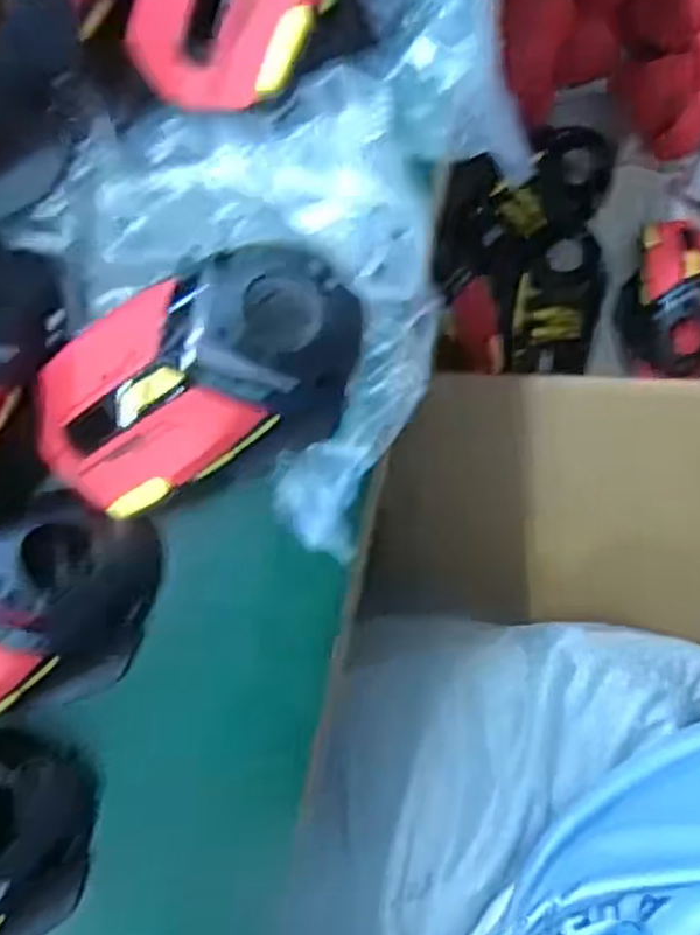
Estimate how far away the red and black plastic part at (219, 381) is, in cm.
28.0
